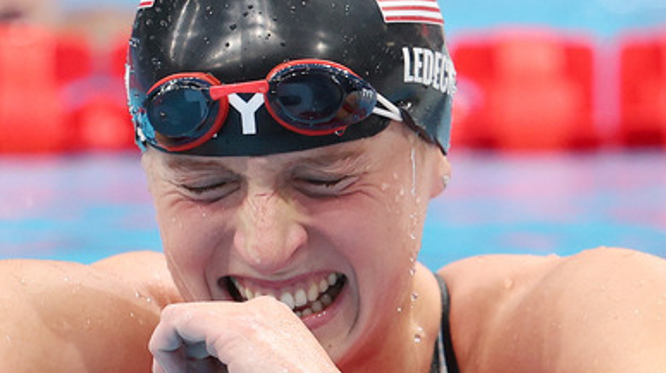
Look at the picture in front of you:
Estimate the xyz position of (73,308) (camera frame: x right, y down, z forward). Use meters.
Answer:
(-0.56, 0.27, 3.68)

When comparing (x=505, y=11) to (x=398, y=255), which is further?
(x=505, y=11)

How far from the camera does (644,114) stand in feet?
37.6

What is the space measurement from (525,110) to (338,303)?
8071 millimetres

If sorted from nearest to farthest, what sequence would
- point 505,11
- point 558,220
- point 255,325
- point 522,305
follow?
1. point 255,325
2. point 522,305
3. point 558,220
4. point 505,11

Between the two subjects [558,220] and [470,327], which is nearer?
[470,327]

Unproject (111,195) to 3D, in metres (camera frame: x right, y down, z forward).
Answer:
(-1.18, 0.05, 9.00)

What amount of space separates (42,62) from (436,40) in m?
7.80

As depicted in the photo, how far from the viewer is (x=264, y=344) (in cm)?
304

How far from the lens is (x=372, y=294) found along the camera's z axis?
340 cm

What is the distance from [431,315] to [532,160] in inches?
282

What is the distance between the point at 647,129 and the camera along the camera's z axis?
11429 millimetres

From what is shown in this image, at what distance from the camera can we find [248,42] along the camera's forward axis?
3317 millimetres

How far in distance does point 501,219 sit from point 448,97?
4.45 m

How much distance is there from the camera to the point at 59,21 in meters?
13.4

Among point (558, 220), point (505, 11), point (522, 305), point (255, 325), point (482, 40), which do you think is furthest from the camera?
point (505, 11)

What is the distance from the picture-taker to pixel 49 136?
11.0 m

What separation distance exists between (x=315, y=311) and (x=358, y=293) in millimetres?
94

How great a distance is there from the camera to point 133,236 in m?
7.37

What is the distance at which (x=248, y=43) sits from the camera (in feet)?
10.9

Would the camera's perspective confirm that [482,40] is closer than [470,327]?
No

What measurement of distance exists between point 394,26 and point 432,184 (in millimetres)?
393

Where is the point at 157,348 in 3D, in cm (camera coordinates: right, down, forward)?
(-32, 29, 308)
